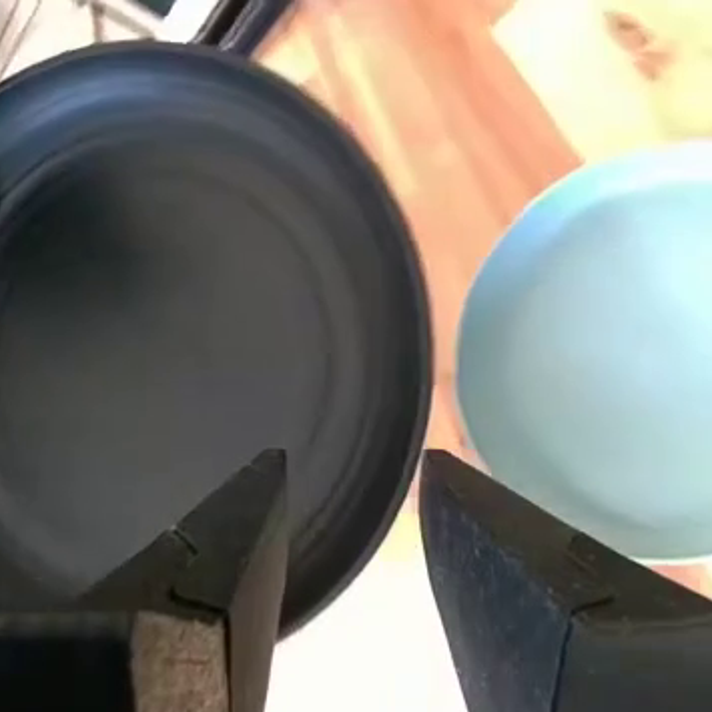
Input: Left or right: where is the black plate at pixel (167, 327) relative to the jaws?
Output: Confirmed: left.
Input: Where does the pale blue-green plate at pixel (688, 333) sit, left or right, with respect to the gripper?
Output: It's right for the pale blue-green plate at pixel (688, 333).
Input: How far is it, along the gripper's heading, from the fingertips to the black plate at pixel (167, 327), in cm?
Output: About 11.1 cm.
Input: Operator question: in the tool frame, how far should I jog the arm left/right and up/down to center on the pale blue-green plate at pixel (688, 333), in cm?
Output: To center the pale blue-green plate at pixel (688, 333) on the tool axis, the gripper moves 16.2 cm right and 3.0 cm down.
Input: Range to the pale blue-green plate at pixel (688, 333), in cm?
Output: 28.9 cm, roughly.
